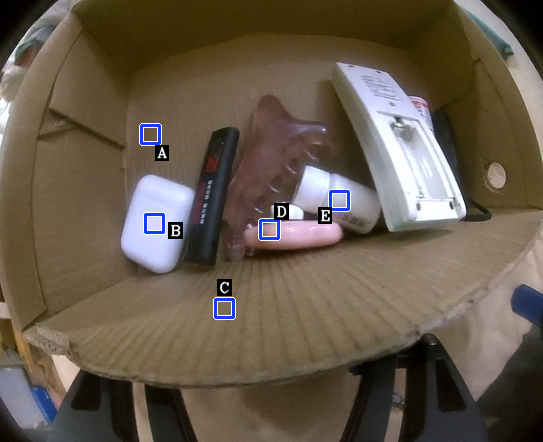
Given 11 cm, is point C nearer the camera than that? Yes.
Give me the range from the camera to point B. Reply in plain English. Estimated at 10.5 cm.
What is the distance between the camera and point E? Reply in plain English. Looks like 10.2 cm.
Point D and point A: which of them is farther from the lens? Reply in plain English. Point A.
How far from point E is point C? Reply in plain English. About 7.7 cm.
